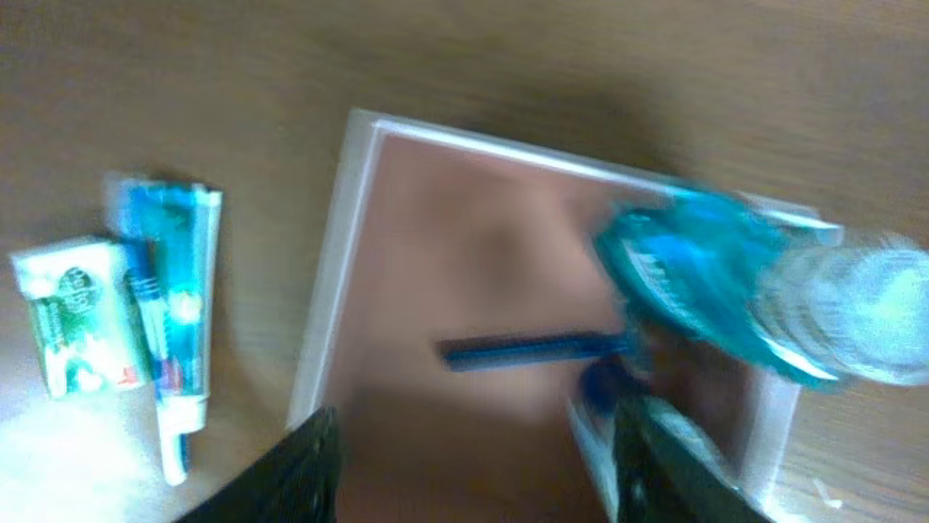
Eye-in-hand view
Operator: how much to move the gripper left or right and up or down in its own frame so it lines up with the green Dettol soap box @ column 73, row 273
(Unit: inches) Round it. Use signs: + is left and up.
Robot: [9, -2]
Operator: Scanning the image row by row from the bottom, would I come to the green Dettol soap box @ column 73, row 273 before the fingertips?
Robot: no
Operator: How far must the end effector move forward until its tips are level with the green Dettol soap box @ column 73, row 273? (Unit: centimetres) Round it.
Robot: 17
